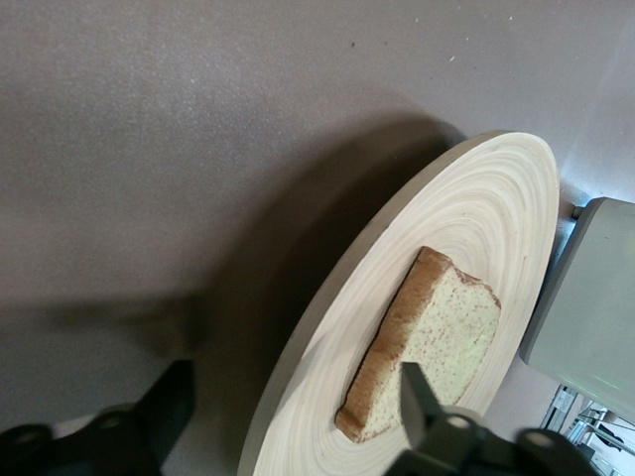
Would the tool's pointing direction hit within 4 cm of the toast at pixel column 437, row 337? Return a boolean.
false
Let me know the depth of the toast at pixel column 437, row 337. (Unit: centimetres) Digits only.
21.1
Estimate how far the plate at pixel column 327, row 327 sits to the left or right of the gripper tips. (Unit: centimetres) Digits only. Positive means left.
-1.3
Along the hand's up/down axis, how far is the plate at pixel column 327, row 327 from the gripper's pointing line? (Unit: centimetres) Digits only. Count down as positive.
-3.2
